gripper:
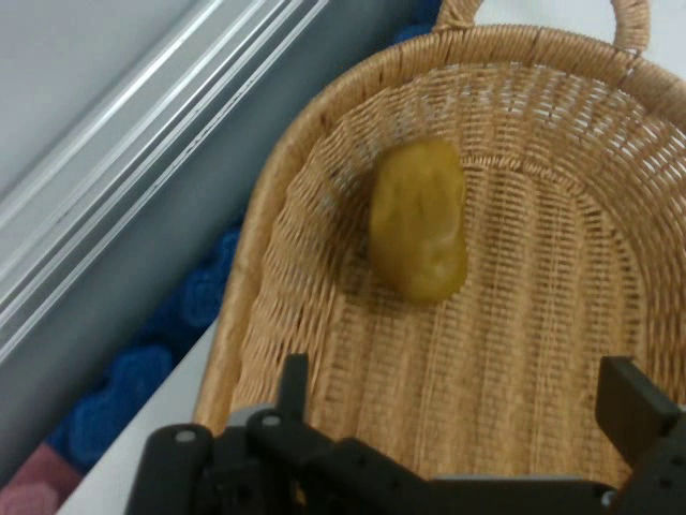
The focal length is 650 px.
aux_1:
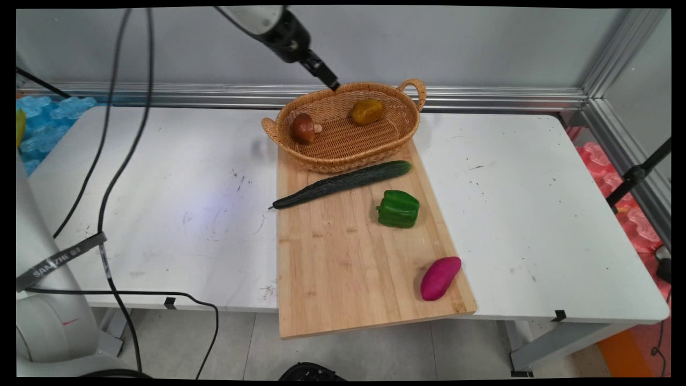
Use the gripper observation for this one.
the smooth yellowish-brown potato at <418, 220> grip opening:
2.0in
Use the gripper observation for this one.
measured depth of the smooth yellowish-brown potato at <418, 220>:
13.2in
